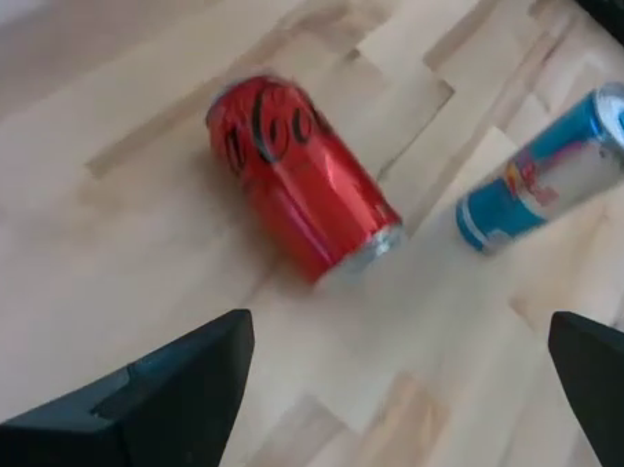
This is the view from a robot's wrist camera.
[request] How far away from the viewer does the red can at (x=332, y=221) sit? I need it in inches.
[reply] 9.2 inches
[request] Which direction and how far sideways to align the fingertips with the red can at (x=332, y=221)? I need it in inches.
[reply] 1.0 inches left
